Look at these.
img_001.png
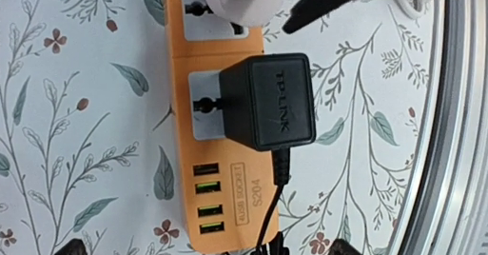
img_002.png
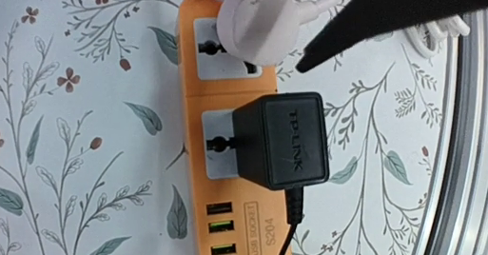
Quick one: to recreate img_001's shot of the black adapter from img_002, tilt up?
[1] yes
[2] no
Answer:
2
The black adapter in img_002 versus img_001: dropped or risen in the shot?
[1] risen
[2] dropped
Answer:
2
